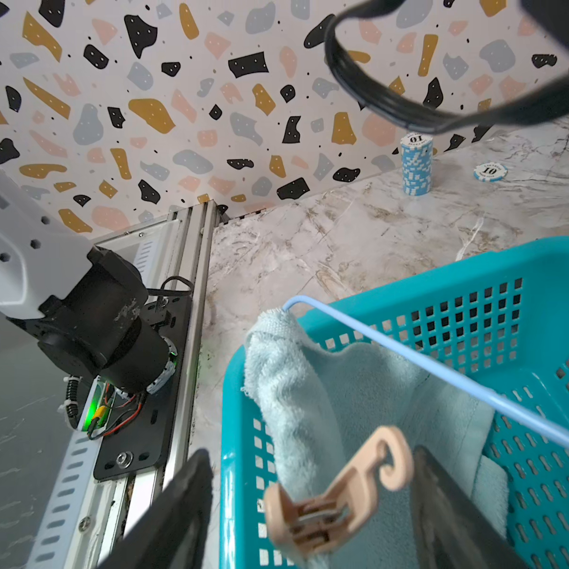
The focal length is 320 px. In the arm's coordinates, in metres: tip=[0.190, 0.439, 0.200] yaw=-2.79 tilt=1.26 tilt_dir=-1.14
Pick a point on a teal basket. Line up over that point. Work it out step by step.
Teal basket: at (550, 318)
Spot straight below the gripper: (370, 557)
Gap right in the picture ≈ 0.151 m
Gap up in the picture ≈ 0.119 m
Picture right, in the arm's axes = (cos(yaw), sin(yaw)) = (cos(-2.79), sin(-2.79)) = (-0.939, -0.344)
Picture up, in the arm's axes = (-sin(yaw), cos(yaw)) = (0.344, -0.939)
Move = gap right · picture right + gap up · picture up = 0.151 · (-0.939, -0.344) + 0.119 · (0.344, -0.939) = (-0.101, -0.164) m
New position = tip + move = (0.190, 0.439) + (-0.101, -0.164) = (0.089, 0.275) m
Length of the move = √((-0.101)² + (-0.164)²) = 0.193 m
Already lined up (within 0.02 m)? 0.193 ≥ 0.02, so no
